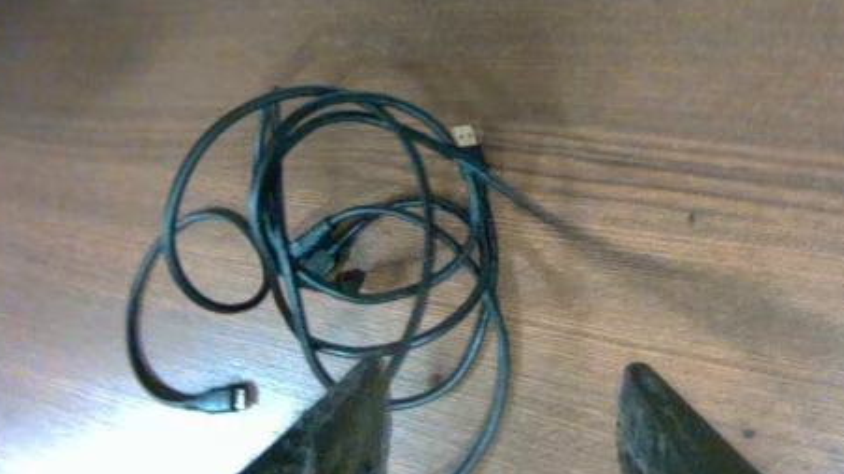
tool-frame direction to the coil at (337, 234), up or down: down
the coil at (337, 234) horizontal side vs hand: left
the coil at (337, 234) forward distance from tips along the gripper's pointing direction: 248 millimetres
